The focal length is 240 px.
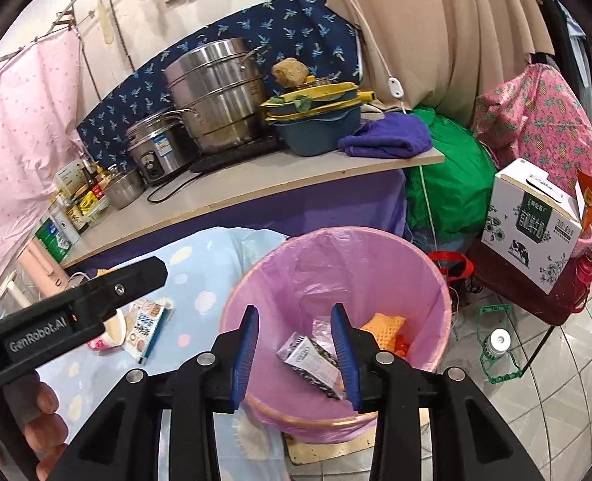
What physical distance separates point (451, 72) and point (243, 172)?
32.23 inches

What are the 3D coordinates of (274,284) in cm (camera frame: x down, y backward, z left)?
(5.9, -32.6, 2.9)

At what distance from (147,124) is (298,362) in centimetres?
87.2

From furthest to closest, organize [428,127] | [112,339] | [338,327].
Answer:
[428,127] > [112,339] > [338,327]

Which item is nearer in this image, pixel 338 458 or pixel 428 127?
pixel 338 458

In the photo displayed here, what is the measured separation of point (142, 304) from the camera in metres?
0.32

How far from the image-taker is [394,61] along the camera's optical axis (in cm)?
60.1

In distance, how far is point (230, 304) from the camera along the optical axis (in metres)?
0.27

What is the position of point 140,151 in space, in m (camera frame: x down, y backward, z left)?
(-0.326, -0.704, 0.553)

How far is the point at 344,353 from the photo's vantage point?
0.09 m

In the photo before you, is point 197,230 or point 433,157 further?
point 197,230

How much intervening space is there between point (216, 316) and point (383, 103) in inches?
33.82

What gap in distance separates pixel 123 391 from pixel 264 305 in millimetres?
268

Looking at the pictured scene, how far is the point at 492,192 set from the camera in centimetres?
46.2

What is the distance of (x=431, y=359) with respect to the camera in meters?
0.16

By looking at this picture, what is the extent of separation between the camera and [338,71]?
0.69 meters

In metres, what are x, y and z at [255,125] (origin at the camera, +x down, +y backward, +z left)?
(-0.332, -0.639, 0.114)

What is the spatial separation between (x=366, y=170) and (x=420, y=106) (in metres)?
0.54

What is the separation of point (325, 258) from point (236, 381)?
28.0 cm

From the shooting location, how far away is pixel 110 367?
25.4 centimetres

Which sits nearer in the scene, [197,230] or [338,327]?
[338,327]

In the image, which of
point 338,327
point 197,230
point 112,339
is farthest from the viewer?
point 197,230

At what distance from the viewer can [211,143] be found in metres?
0.64
